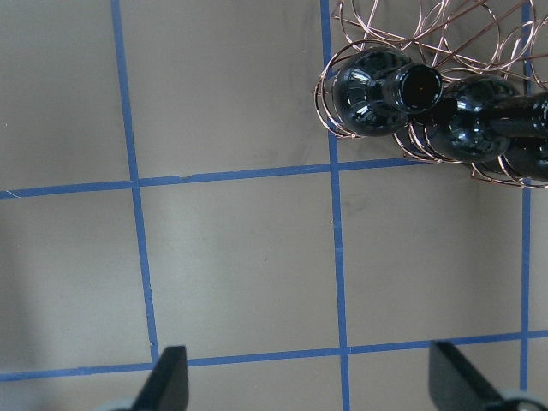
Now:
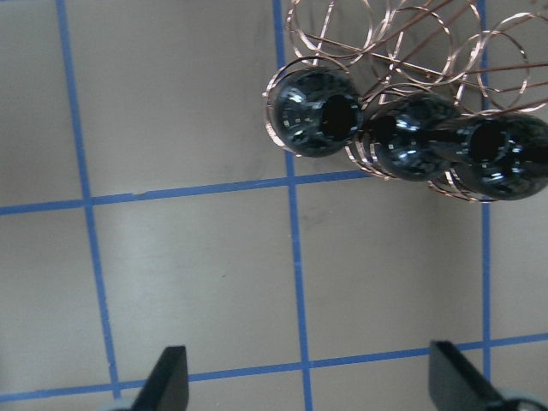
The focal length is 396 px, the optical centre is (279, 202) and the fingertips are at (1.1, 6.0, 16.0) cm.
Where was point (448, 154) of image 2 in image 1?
[516, 130]
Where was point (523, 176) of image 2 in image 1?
out of view
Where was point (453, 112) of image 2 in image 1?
[513, 92]
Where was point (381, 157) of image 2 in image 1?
[438, 138]
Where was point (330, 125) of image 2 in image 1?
[412, 95]
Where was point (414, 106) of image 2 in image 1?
[472, 88]
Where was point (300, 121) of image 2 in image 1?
[366, 98]
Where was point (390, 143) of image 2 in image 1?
[449, 124]
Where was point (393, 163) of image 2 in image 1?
[452, 143]
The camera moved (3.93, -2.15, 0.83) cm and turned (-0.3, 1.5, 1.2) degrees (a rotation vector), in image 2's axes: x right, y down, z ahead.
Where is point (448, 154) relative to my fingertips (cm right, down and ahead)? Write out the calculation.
Match in image 1: (516, 130)
Lens distortion: small
With the camera's turn undone = (516, 130) rotated by (0.3, -1.5, -1.2) degrees = (501, 124)
Shift in x = 501 - 448 = 53 px
Pixels from centre = 501 - 279 = 222 px
Depth = (focal length * move right - pixels from centre * move ahead) / shift = (396 * 3.93 - 222 * 0.83) / 53 = (1556.28 - 184.26) / 53 = 1372.02 / 53 = 25.9 cm
Right of the camera = (x - centre x) * depth / focal length = (448 - 279) * 25.9 / 396 = 11.1 cm
Down from the camera = (y - centre y) * depth / focal length = (154 - 202) * 25.9 / 396 = -3.1 cm
Offset = (right, down, depth) - fingertips = (11.1, -3.1, 25.9) - (1.1, 6.0, 16.0) = (10.0, -9.1, 9.9) cm
Would closing now pinch that exact spot? no
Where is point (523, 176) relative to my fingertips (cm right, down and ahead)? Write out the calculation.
Match in image 1: out of view, so can't triangulate
Depth ≈ 29.9 cm
Right of the camera = (x - centre x) * depth / focal length = (523 - 279) * 29.9 / 396 = 18.4 cm
Down from the camera = (y - centre y) * depth / focal length = (176 - 202) * 29.9 / 396 = -2.0 cm
Offset = (right, down, depth) - fingertips = (18.4, -2.0, 29.9) - (1.1, 6.0, 16.0) = (17.3, -8.0, 13.9) cm
Would closing now pinch that exact spot? no
